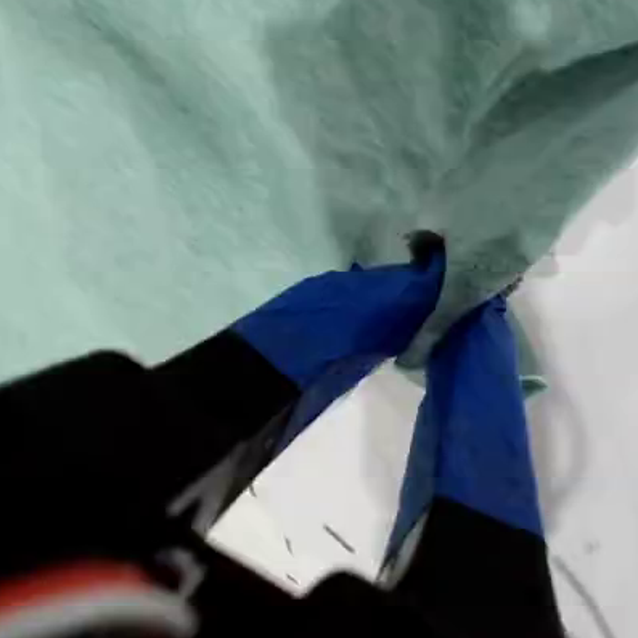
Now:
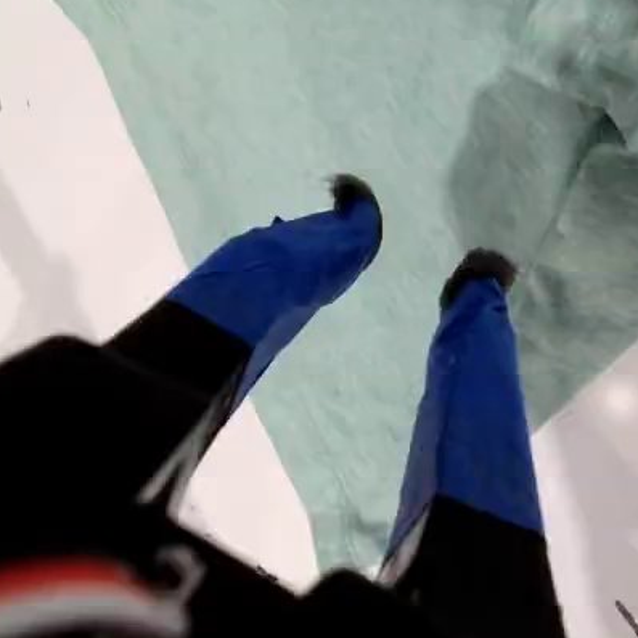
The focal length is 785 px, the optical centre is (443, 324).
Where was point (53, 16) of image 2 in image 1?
out of view
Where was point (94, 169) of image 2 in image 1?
out of view
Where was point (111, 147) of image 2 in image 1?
out of view
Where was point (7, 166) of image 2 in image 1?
out of view
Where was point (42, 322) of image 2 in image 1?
out of view
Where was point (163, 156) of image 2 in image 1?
out of view
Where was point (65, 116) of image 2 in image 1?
out of view
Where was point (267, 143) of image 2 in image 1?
out of view
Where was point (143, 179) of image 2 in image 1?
out of view
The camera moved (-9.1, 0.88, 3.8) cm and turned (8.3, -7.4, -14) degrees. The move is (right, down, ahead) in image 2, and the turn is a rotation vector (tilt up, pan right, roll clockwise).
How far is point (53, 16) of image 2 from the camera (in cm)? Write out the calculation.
Same point in image 1: out of view, so can't triangulate
Depth ≈ 33.3 cm
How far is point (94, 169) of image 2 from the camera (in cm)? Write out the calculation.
Same point in image 1: out of view, so can't triangulate
Depth ≈ 34.3 cm
